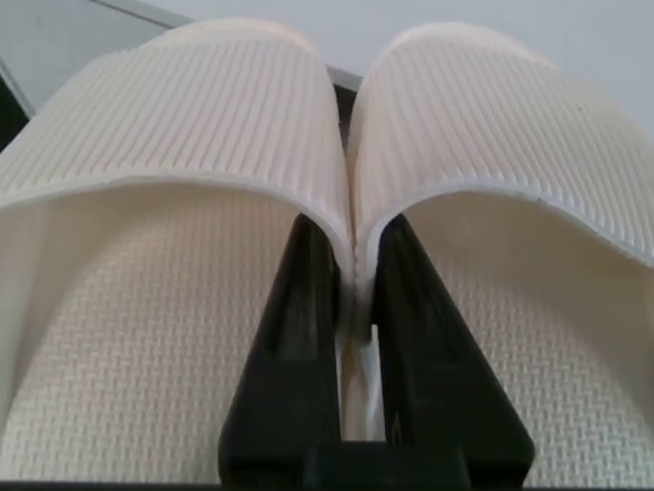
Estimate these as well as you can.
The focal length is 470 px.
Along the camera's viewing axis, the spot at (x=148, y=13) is 33.1 cm out.
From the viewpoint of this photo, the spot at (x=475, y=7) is 35.2 cm away.
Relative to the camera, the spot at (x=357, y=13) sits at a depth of 34.4 cm.
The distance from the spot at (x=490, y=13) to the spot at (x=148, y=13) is 25.3 cm.
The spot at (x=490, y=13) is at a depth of 35.2 cm.
